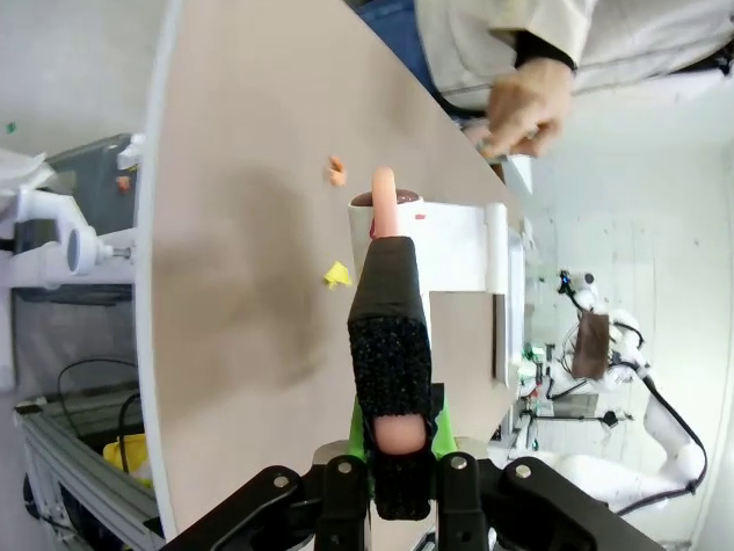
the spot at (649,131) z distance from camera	292.8 centimetres
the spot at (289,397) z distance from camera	27.1 centimetres
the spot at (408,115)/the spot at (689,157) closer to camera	The spot at (408,115)
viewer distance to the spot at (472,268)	48.8 centimetres
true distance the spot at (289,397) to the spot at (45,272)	44.5 centimetres
